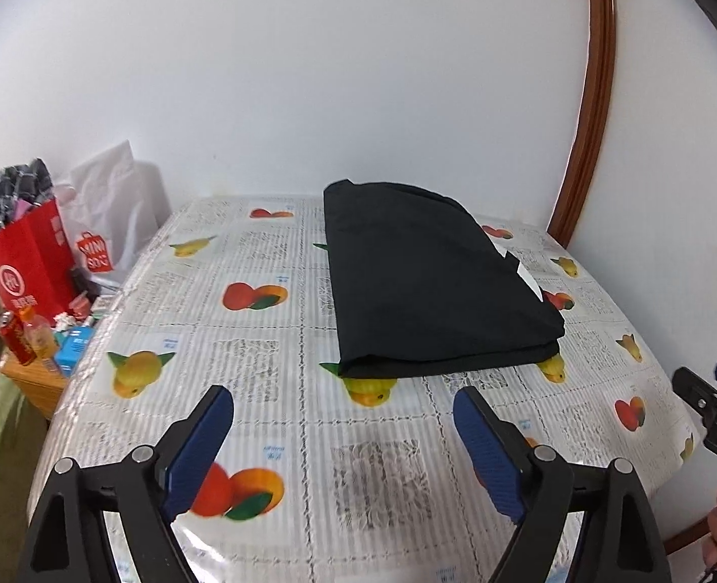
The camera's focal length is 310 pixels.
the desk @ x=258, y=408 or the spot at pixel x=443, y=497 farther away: the desk @ x=258, y=408
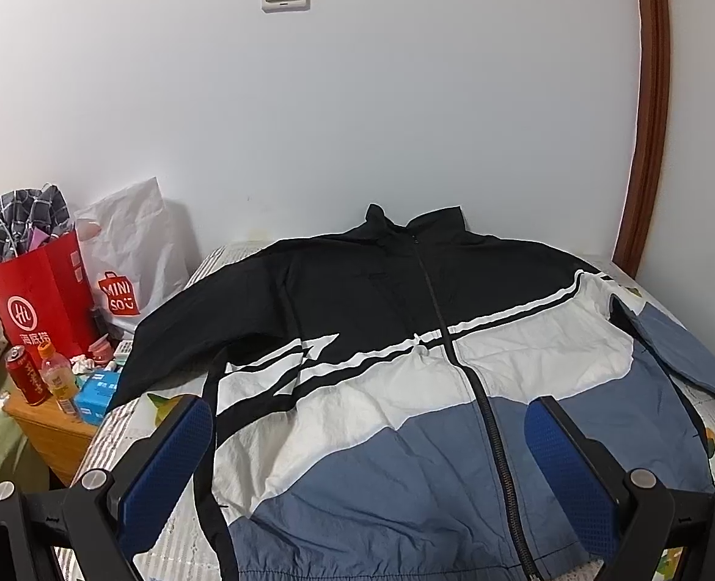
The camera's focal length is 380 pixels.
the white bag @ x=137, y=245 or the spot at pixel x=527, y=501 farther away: the white bag @ x=137, y=245
